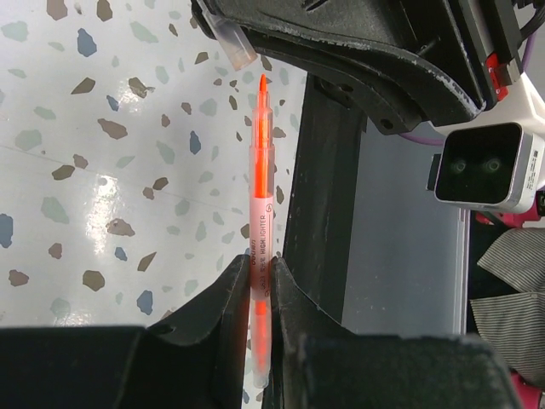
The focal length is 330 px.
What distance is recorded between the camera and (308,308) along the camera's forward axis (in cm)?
8.7

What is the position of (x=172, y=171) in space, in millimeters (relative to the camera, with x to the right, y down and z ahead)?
(-86, -29, 271)

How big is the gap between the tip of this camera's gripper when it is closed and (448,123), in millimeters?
111

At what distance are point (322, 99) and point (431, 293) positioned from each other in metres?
0.424

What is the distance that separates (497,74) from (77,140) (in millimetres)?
246

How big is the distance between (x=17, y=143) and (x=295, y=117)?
0.259 m

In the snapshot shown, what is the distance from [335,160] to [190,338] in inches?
14.79

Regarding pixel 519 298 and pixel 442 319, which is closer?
pixel 442 319

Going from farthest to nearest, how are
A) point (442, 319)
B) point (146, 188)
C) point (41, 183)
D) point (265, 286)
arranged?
point (442, 319) > point (146, 188) > point (41, 183) > point (265, 286)

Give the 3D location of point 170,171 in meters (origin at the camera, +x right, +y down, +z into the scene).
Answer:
(-0.087, -0.029, 0.270)

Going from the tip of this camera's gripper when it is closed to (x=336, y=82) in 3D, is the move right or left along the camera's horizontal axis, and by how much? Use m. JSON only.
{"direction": "right", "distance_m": 0.038}

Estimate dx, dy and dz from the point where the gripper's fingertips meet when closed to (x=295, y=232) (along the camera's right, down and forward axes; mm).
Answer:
(27, 3, 217)

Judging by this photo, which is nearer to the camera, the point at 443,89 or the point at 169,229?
the point at 443,89

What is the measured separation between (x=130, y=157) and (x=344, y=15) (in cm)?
18.5

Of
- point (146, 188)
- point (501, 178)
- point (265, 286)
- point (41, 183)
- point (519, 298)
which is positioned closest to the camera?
point (265, 286)

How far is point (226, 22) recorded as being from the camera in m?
0.118

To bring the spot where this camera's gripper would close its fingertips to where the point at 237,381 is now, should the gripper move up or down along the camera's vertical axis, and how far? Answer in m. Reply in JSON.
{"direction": "down", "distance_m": 0.029}

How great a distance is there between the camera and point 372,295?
0.467m

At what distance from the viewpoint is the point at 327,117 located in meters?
0.413

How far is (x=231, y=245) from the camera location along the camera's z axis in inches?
12.15

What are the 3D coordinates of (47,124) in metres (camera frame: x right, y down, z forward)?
(-0.149, -0.053, 0.212)

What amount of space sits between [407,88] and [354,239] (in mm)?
308

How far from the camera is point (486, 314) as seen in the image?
87.5 centimetres

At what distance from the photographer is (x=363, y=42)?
130mm

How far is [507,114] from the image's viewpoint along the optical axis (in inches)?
6.30

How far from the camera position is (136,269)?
0.248 meters
